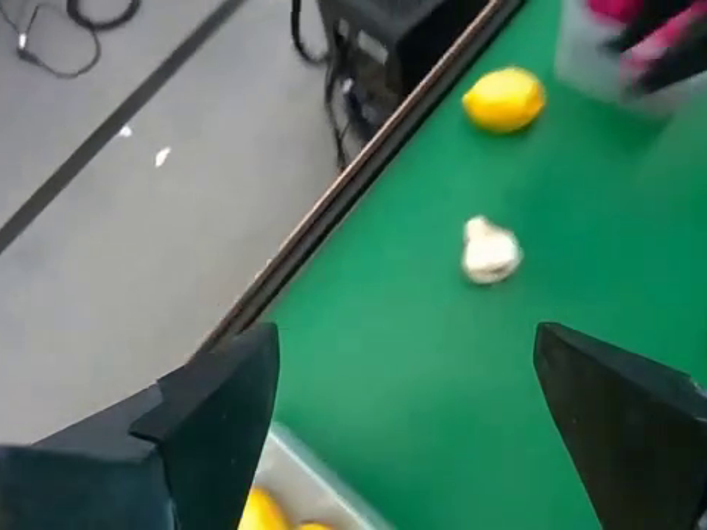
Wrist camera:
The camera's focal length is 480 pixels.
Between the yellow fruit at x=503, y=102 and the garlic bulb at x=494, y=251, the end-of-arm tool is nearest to the garlic bulb.
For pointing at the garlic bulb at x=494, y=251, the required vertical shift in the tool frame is down.
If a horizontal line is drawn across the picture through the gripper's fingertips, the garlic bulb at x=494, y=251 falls above it.
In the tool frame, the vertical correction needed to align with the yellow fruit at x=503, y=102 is 5.1 cm up.
